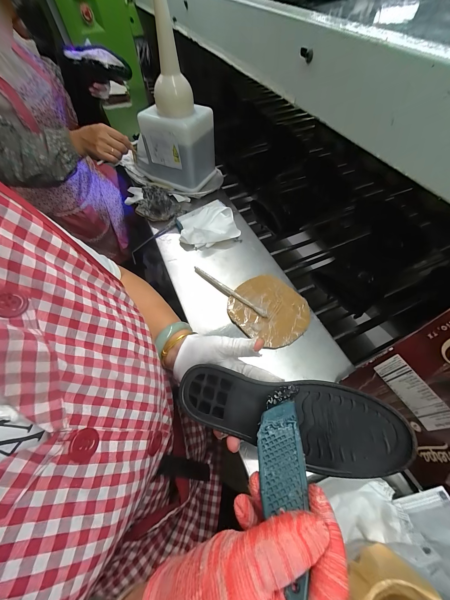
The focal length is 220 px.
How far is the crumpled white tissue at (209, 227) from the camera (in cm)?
55.6
